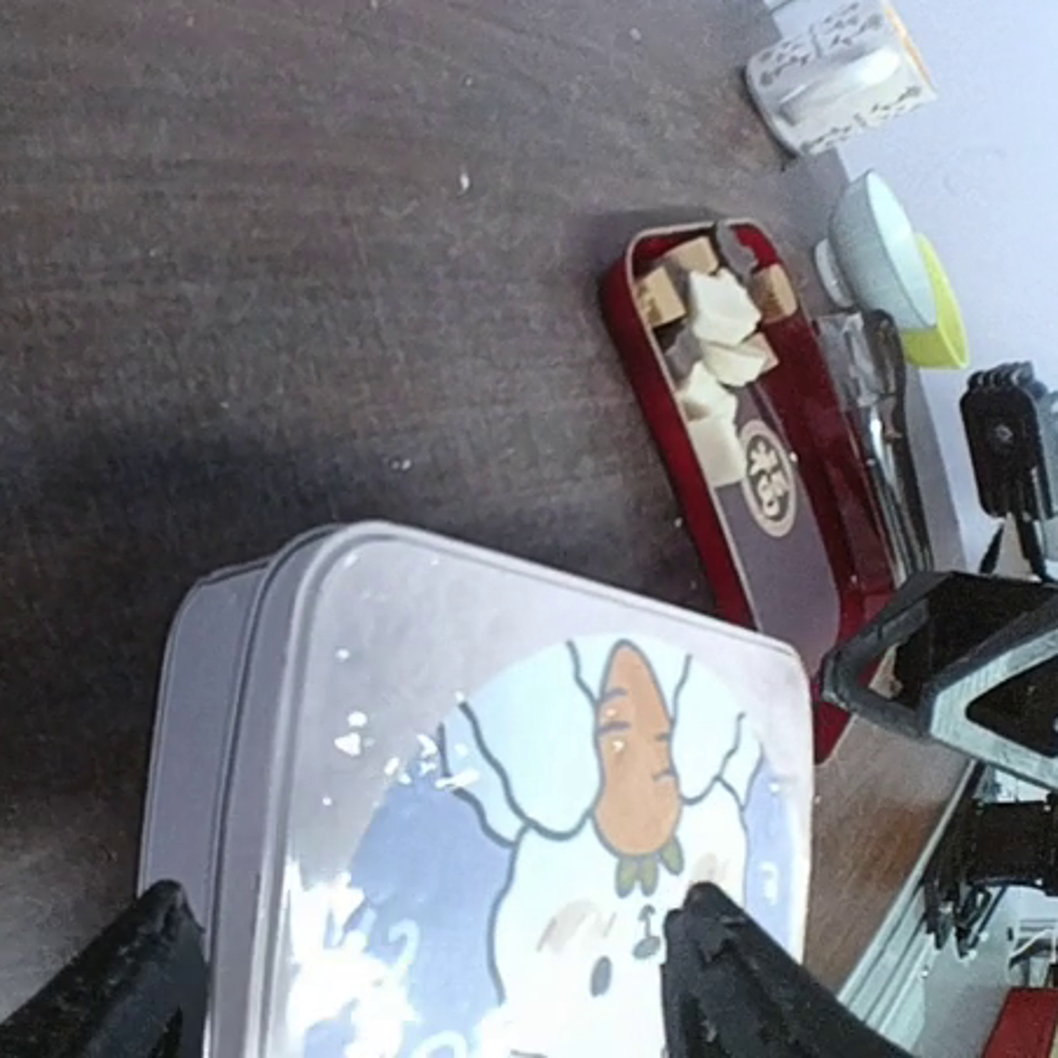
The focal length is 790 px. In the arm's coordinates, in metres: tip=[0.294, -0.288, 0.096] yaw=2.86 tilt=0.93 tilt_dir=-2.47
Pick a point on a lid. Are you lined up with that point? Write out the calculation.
Lid: at (525, 752)
Where the gripper would land if lowered vertically: (318, 891)
Error right in the image ≈ 0.044 m
Error up in the image ≈ 0.023 m
Image right, in the arm's axes = (cos(yaw), sin(yaw)) = (cos(2.86), sin(2.86)) = (-0.961, 0.278)
Image up, in the arm's axes = (-sin(yaw), cos(yaw)) = (-0.278, -0.961)
Move = error right × image right + error up × image up = 0.044 × (-0.961, 0.278) + 0.023 × (-0.278, -0.961) = (-0.049, -0.010) m
Target = tip + move = (0.294, -0.288) + (-0.049, -0.010) = (0.245, -0.298) m
Length of the move = √((-0.049)² + (-0.010)²) = 0.050 m
Lined up (within 0.02 m)? 0.050 ≥ 0.02, so no
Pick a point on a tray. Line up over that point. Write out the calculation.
Tray: at (799, 572)
Where the gripper would land if lowered vertically: (318, 891)
Error right in the image ≈ 0.290 m
Error up in the image ≈ 0.103 m
Image right, in the arm's axes = (cos(yaw), sin(yaw)) = (cos(2.86), sin(2.86)) = (-0.961, 0.278)
Image up, in the arm's axes = (-sin(yaw), cos(yaw)) = (-0.278, -0.961)
Move = error right × image right + error up × image up = 0.290 × (-0.961, 0.278) + 0.103 × (-0.278, -0.961) = (-0.307, -0.018) m
Target = tip + move = (0.294, -0.288) + (-0.307, -0.018) = (-0.013, -0.306) m
Length of the move = √((-0.307)² + (-0.018)²) = 0.308 m
Lined up before the move (within 0.02 m)? 0.308 ≥ 0.02, so no
